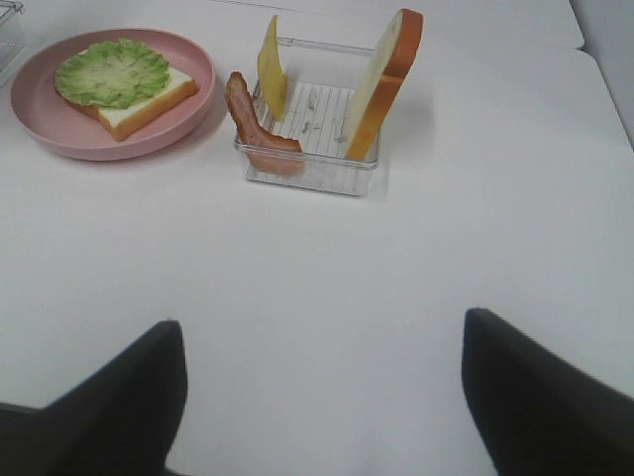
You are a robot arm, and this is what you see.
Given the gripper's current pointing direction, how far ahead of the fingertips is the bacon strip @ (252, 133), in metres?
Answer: Roughly 0.351 m ahead of the tips.
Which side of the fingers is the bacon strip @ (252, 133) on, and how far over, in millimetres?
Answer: 52 mm left.
